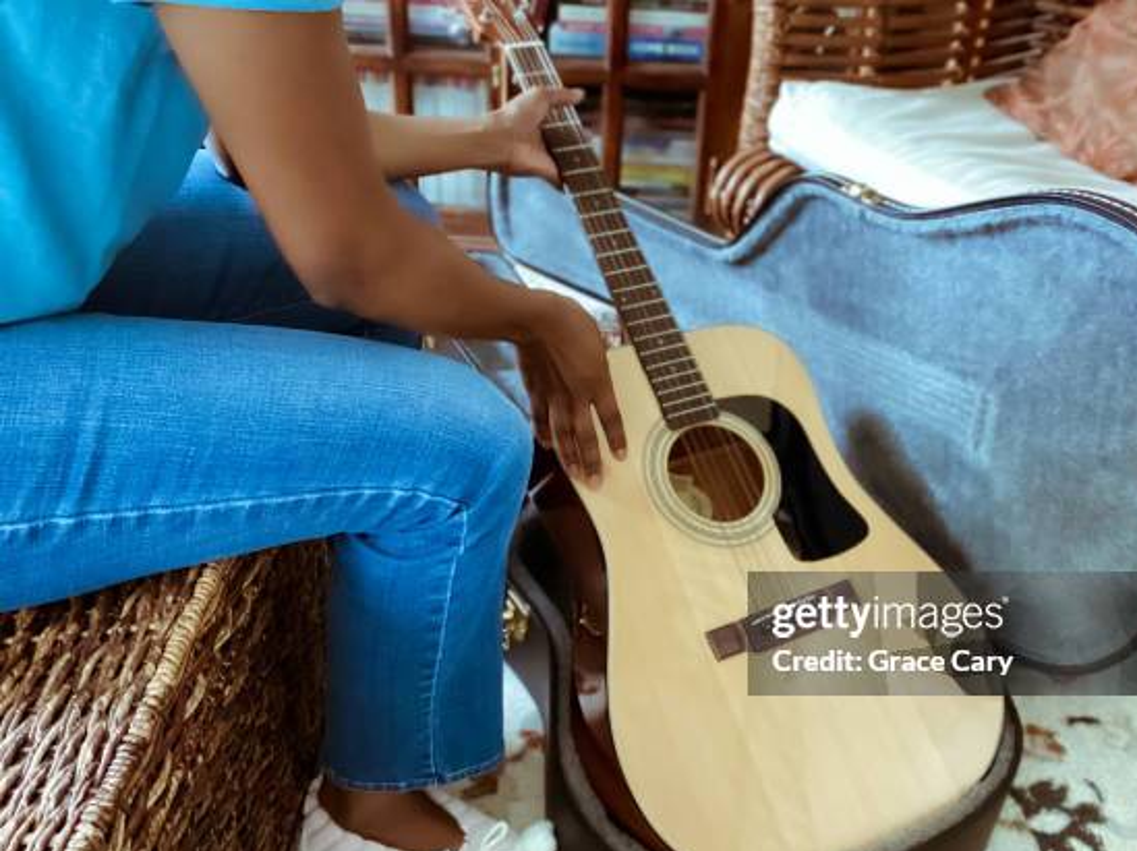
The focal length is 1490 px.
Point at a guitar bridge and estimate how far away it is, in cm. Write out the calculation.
Location: (765, 626)
Endpoints: (713, 651), (852, 587)
Apparent size = √((852 − 713)² + (651 − 587)²) = 153 px
Physical size ≈ 13.7 cm
Distance from the camera = focal length × physical size / apparent size = 1490 × 13.7 / 153 = 133.4 cm
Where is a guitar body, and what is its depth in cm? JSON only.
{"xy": [703, 700], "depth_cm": 130.8}
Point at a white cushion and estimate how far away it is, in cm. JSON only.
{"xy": [941, 148], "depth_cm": 188.9}
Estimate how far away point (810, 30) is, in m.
2.025
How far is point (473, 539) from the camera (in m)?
1.203
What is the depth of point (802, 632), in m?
1.357
